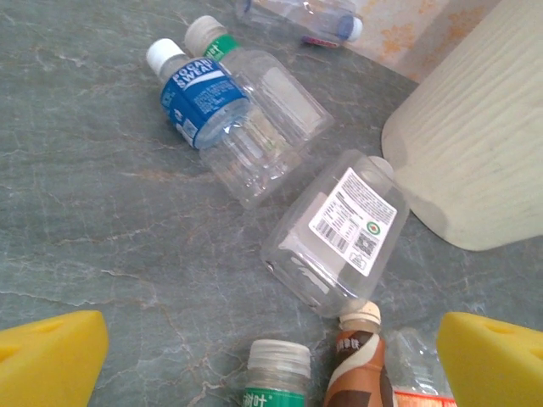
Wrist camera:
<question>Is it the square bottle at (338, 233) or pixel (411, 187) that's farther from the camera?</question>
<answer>pixel (411, 187)</answer>
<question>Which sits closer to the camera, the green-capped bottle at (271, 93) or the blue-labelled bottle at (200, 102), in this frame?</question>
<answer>blue-labelled bottle</answer>
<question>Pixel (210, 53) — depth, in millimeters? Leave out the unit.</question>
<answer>312</answer>
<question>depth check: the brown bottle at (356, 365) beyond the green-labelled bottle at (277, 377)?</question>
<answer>Yes</answer>
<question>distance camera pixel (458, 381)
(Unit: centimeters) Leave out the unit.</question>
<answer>8.5</answer>
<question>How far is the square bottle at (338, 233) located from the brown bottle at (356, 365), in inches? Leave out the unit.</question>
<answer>3.7</answer>
